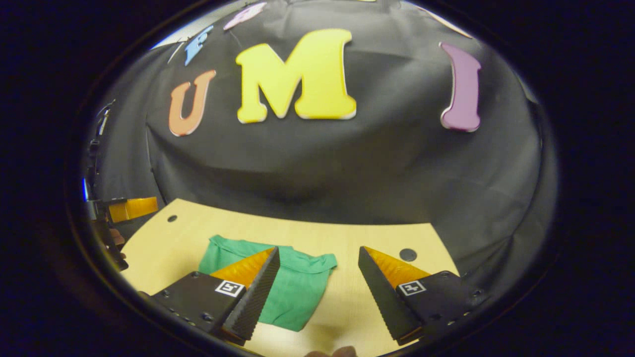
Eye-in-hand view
Relative to the spot at pixel (249,93), the spot at pixel (205,122) is further back by 66mm.
The z-distance from the camera to the spot at pixel (441,120) is 285mm.
The camera sees the spot at pixel (414,113) at a depth of 300mm.
The depth of the spot at pixel (384,131) is 348mm.
In the real scene, the spot at pixel (249,93) and the spot at pixel (237,254) are separated by 508mm, point to point.
The direct distance between the spot at pixel (205,122) and the spot at pixel (384,131) works out to 588mm.
A string stretched from the spot at pixel (441,120) to the spot at pixel (279,204) would measure 587mm.
The depth at the spot at pixel (237,254) is 342mm.
